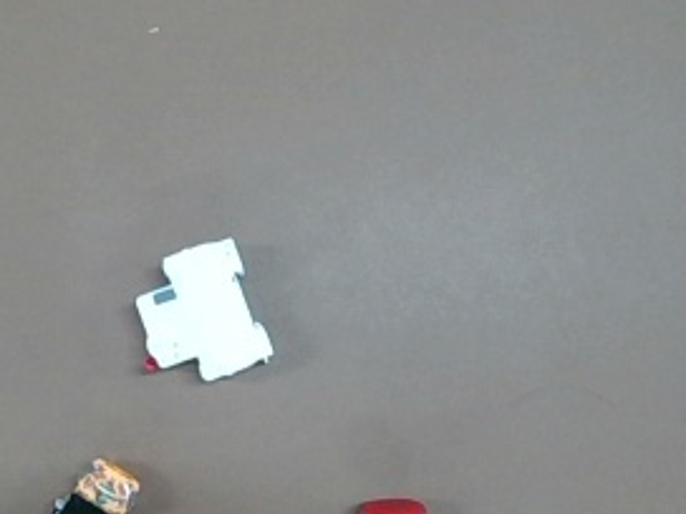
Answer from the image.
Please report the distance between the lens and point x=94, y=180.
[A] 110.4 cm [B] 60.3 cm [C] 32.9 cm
B
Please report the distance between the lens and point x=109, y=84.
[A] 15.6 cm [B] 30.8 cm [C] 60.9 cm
C
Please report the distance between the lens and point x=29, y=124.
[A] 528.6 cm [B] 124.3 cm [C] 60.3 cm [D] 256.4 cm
C
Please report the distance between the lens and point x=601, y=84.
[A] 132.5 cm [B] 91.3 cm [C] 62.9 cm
C
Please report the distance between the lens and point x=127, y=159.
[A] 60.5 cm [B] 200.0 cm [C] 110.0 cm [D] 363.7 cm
A
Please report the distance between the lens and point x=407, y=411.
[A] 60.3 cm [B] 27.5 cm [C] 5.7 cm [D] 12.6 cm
A
